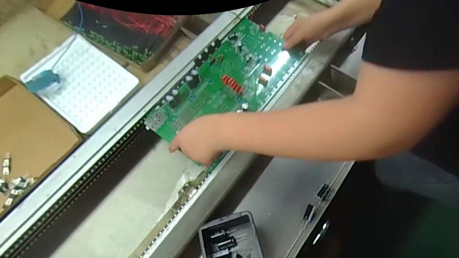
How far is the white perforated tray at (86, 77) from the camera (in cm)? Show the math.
Edge pixels: (49, 53), (115, 110)
Actual size ≈ 18.7 cm
Size in pixels = √((115 - 49)² + (110 - 53)²) = 87 px
Focal length ≈ 260 px
Depth = focal length · actual size / size in pixels = 260 · 18.7 / 87 = 55.9 cm
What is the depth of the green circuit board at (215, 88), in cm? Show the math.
Edge pixels: (267, 31), (169, 143)
Actual size ≈ 32.2 cm
Size in pixels = √((267 - 169)² + (143 - 31)²) = 149 px
Depth = focal length · actual size / size in pixels = 260 · 32.2 / 149 = 56.2 cm
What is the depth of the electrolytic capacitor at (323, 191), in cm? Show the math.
Edge pixels: (328, 184), (319, 198)
Actual size ≈ 3.4 cm
Size in pixels = √((328 - 319)² + (198 - 184)²) = 17 px
Depth = focal length · actual size / size in pixels = 260 · 3.4 / 17 = 52.0 cm
